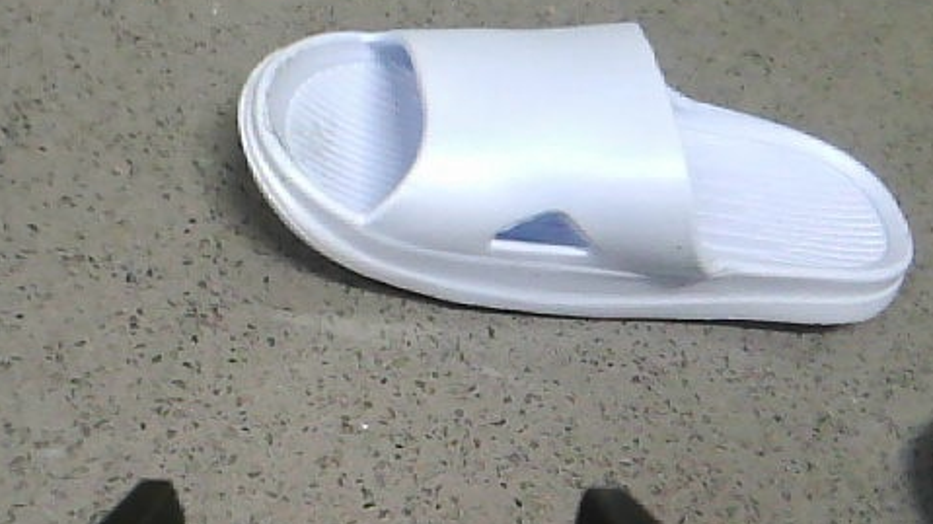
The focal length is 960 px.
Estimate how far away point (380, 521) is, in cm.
24.5
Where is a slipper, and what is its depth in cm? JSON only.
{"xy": [470, 166], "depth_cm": 25.9}
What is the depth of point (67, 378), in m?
0.238
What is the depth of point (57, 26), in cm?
30.3
